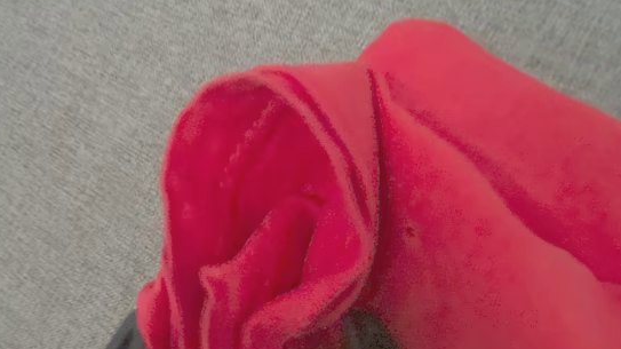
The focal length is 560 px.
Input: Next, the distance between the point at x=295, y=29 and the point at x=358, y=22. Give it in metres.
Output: 0.017 m
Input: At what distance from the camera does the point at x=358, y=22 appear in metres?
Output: 0.154 m
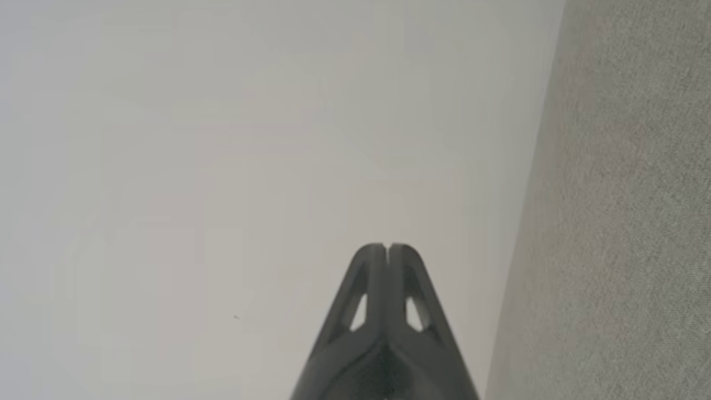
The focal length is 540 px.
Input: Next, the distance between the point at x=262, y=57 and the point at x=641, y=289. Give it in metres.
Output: 0.405 m
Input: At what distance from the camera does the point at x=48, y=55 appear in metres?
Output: 0.509 m
